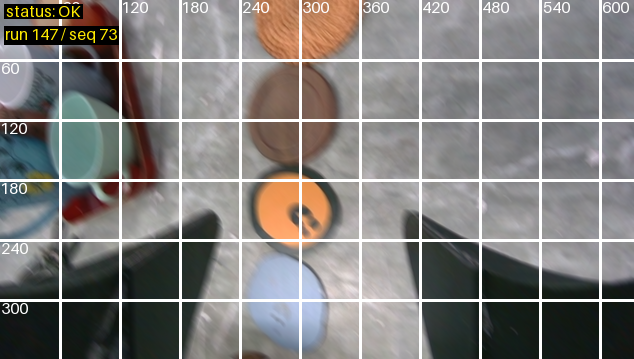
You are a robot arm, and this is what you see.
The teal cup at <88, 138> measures 9.5 cm across.
